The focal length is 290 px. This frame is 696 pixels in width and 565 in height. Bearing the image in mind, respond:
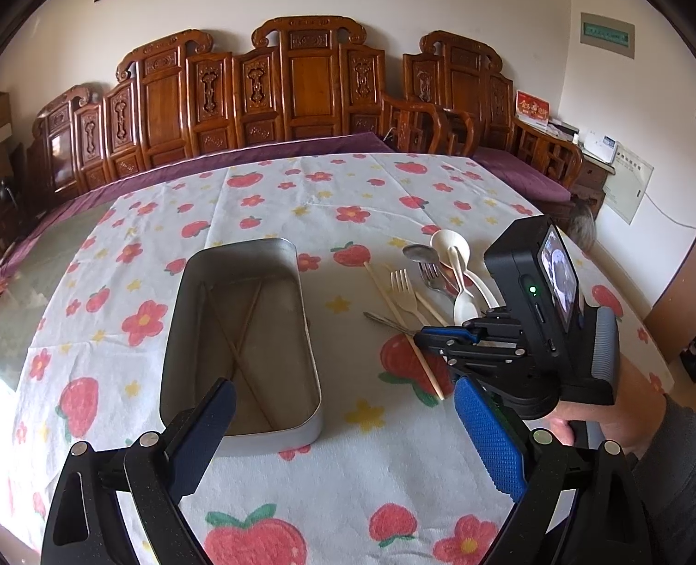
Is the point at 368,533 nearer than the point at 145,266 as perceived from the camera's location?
Yes

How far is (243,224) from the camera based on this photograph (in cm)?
42.7

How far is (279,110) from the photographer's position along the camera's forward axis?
3.597ft

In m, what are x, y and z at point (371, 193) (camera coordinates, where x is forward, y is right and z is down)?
(0.511, 0.043, -0.166)

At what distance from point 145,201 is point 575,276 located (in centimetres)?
75.6

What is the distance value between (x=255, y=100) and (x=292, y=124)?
21.2cm

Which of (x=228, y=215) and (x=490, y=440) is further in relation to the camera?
(x=228, y=215)

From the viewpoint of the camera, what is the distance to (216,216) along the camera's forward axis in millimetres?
448

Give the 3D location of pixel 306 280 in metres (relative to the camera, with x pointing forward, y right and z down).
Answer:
(0.337, -0.050, -0.003)

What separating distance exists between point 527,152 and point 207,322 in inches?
66.89

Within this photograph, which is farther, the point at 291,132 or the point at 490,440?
the point at 291,132

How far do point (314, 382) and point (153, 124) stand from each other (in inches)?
56.30

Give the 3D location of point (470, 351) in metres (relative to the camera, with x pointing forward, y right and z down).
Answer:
(0.195, 0.092, 0.051)

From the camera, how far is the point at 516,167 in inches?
41.91

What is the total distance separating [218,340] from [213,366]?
0.031 m

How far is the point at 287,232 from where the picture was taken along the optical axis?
0.411m

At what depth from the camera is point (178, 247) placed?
1.261ft

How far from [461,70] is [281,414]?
1.679 metres

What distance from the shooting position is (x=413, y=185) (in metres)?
0.554

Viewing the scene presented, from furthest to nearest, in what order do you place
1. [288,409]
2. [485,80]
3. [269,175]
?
1. [485,80]
2. [269,175]
3. [288,409]

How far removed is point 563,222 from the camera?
1066 millimetres

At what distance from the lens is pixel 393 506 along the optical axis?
0.531ft

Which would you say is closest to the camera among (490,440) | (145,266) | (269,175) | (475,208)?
(490,440)
